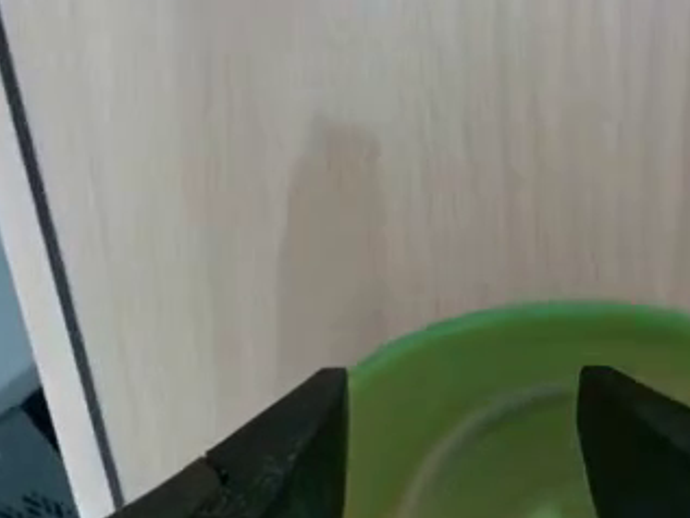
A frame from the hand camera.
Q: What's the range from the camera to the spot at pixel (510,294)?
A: around 152 millimeters
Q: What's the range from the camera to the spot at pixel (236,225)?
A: around 159 millimeters
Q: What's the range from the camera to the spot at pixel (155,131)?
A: around 155 millimeters
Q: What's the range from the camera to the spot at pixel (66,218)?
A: around 165 millimeters
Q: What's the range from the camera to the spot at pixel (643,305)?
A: around 146 millimeters
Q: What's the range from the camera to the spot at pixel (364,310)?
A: around 160 millimeters
